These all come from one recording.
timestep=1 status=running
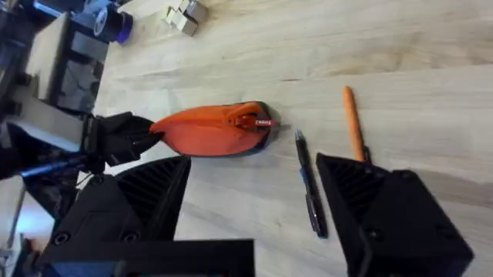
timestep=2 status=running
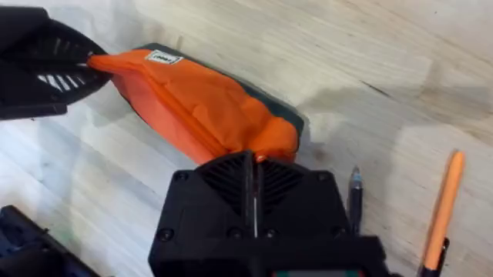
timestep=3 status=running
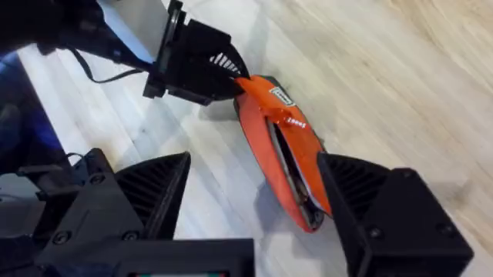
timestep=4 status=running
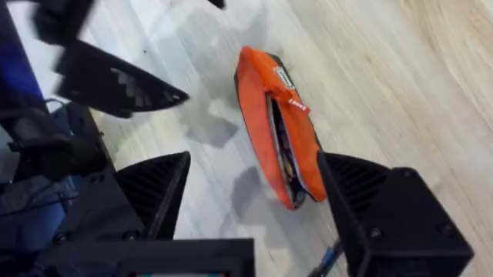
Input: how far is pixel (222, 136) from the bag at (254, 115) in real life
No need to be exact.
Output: 9 centimeters
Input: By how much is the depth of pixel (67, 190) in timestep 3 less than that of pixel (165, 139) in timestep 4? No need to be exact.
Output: 9 centimeters
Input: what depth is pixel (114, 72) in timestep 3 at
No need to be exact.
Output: 54 centimeters
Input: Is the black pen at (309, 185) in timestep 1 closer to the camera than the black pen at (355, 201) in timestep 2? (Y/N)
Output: N
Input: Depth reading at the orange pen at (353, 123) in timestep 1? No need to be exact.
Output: 34 centimeters
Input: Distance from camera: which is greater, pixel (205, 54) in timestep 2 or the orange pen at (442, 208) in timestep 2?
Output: pixel (205, 54) in timestep 2
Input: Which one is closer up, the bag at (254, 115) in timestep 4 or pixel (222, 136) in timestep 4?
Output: the bag at (254, 115) in timestep 4
